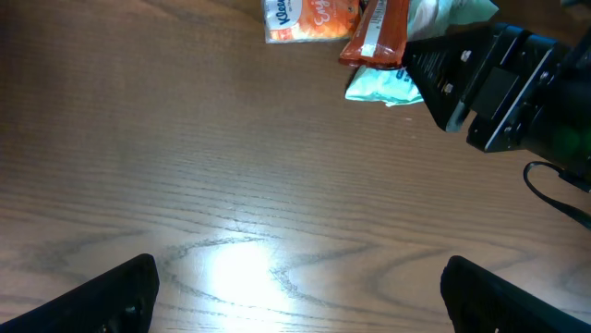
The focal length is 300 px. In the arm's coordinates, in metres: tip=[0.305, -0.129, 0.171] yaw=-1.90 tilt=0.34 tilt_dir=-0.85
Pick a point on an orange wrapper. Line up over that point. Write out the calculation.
Orange wrapper: at (300, 19)
Going straight down, the gripper lands at: (262, 171)
Gap right in the picture ≈ 0.027 m
Gap up in the picture ≈ 0.120 m
Picture right, in the arm's axes = (cos(yaw), sin(yaw)) = (cos(-1.90), sin(-1.90)) = (-0.323, -0.946)
Picture up, in the arm's axes = (-sin(yaw), cos(yaw)) = (0.946, -0.323)
Move = gap right × picture right + gap up × picture up = 0.027 × (-0.323, -0.946) + 0.120 × (0.946, -0.323) = (0.105, -0.064) m
Goal = tip + move = (0.305, -0.129) + (0.105, -0.064) = (0.410, -0.193) m
Distance to move = √(0.105² + (-0.064)²) = 0.123 m
Lined up already (within 0.02 m)? 0.123 ≥ 0.02, so no
